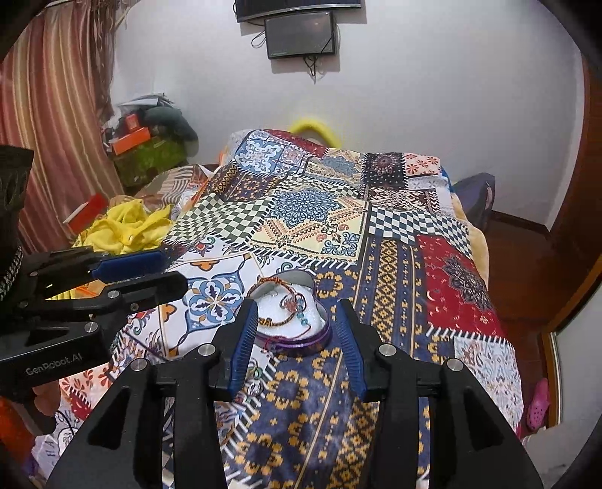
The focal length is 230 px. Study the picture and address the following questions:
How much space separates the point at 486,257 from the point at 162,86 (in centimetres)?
215.6

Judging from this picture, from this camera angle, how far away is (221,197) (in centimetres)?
55.7

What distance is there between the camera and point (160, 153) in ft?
4.538

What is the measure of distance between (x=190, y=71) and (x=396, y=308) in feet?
6.066

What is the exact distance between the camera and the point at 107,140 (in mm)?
1226

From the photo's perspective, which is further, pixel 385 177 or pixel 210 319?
pixel 385 177

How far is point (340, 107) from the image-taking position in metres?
1.183

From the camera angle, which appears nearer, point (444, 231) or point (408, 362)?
point (408, 362)

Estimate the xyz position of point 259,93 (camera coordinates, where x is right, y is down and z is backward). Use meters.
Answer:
(-0.214, -0.994, -1.240)

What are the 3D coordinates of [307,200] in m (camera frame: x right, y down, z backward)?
(0.027, -0.090, -0.421)

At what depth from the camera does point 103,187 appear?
1328 mm

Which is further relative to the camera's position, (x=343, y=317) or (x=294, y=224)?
(x=294, y=224)

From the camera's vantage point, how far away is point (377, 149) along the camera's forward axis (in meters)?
1.292

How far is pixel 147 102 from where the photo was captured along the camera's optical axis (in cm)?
118.2

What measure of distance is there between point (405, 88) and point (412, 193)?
2.920ft

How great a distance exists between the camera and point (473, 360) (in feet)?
0.571

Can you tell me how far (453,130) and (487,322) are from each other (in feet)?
4.445
